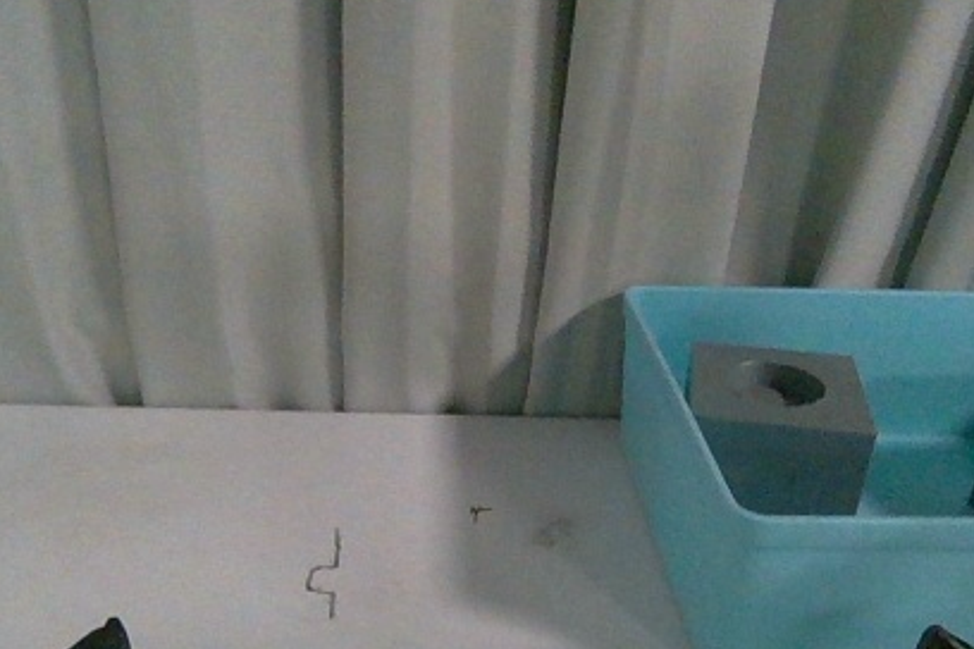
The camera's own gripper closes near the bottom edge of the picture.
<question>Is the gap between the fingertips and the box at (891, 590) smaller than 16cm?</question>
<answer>no</answer>
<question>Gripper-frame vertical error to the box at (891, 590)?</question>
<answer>18.3cm down</answer>
